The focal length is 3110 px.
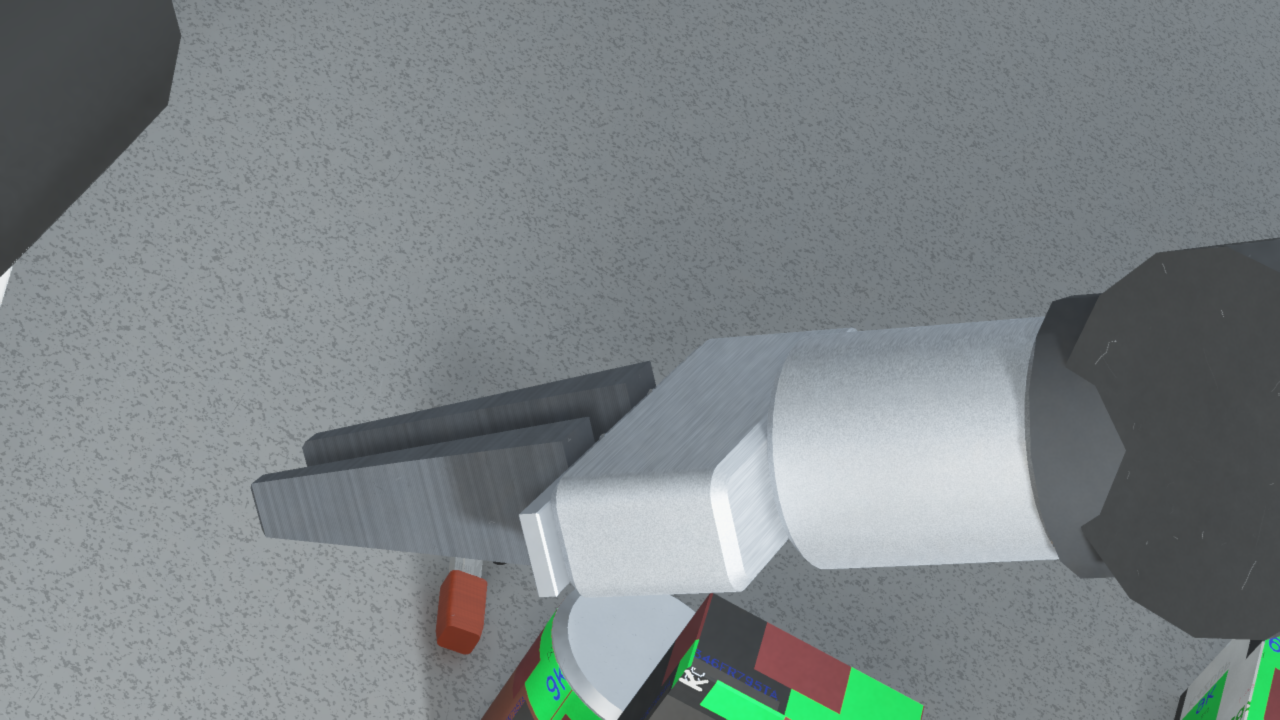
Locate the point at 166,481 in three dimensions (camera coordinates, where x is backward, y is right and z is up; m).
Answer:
(-1.221, -0.186, -0.048)

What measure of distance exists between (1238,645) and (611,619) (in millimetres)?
376

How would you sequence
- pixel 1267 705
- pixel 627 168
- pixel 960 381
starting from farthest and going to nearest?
1. pixel 627 168
2. pixel 1267 705
3. pixel 960 381

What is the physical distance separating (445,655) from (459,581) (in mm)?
31

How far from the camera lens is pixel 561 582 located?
0.82m

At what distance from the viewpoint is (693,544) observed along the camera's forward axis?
0.80m

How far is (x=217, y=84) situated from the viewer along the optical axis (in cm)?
140.3

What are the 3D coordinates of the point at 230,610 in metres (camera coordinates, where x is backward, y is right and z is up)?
(-1.190, -0.157, -0.096)

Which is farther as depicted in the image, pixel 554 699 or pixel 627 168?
pixel 627 168

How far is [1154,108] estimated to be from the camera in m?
1.77

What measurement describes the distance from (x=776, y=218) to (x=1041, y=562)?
8.71 inches

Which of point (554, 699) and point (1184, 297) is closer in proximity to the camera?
point (1184, 297)

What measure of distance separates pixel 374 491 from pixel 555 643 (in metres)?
0.23

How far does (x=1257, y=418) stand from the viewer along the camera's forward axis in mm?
737

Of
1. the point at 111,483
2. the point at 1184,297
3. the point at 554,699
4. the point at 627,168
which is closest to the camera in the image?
the point at 1184,297

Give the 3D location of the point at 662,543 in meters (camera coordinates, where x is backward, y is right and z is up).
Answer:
(-0.806, 0.006, -0.048)

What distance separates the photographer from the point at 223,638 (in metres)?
1.18

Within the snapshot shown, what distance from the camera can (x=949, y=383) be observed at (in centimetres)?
80.0

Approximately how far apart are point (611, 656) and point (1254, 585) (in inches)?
15.65

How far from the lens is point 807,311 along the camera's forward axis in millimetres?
1487

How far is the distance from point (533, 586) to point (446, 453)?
1.359 ft

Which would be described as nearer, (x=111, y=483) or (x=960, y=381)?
(x=960, y=381)

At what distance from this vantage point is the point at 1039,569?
1432mm
